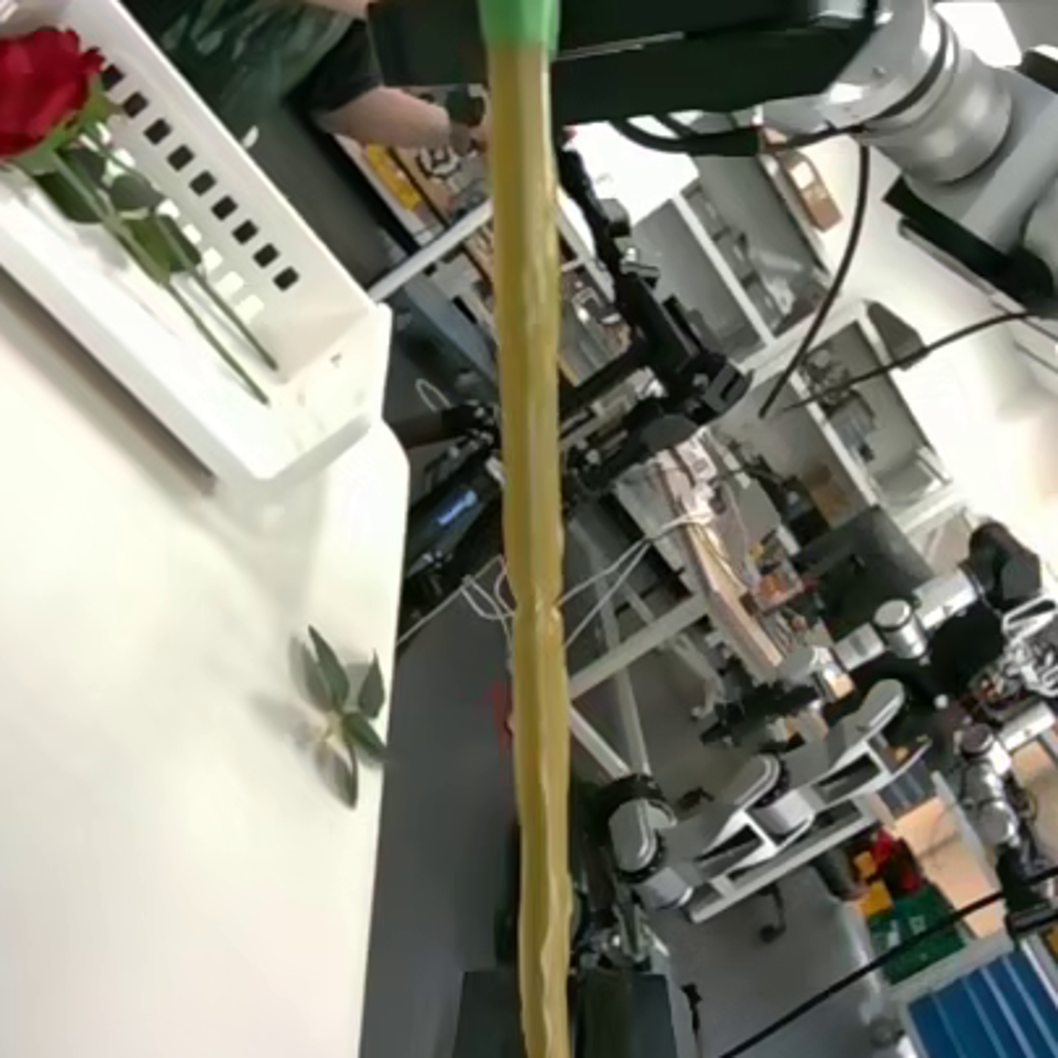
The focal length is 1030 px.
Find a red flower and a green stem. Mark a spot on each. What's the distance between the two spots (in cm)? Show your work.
Red flower: at (1, 100), depth ≈ 64.1 cm
Green stem: at (108, 215), depth ≈ 74.3 cm
Gap across the image ≈ 5.1 cm
Depth gap = 74.3 − 64.1 = 10.2 cm
Total distance = √(gap across the image² + depth gap²) = √(5.1² + 10.2²) = 11.4 cm
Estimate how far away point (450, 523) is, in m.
1.311
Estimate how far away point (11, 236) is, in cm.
59.4
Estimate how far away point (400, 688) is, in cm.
255.4
